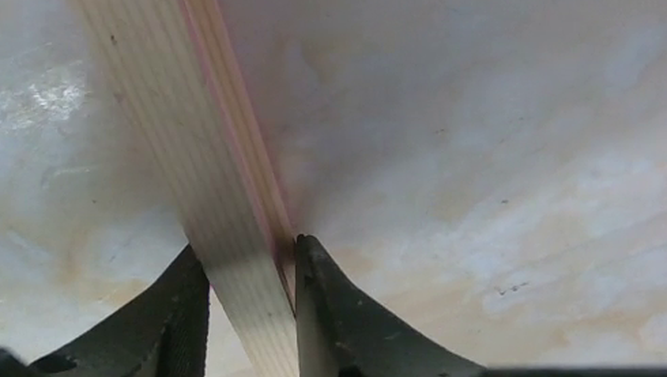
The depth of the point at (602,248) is 19 cm.
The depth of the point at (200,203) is 12 cm.
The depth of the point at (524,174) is 16 cm.
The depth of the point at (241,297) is 15 cm.
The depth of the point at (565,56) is 13 cm.
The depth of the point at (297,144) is 13 cm.
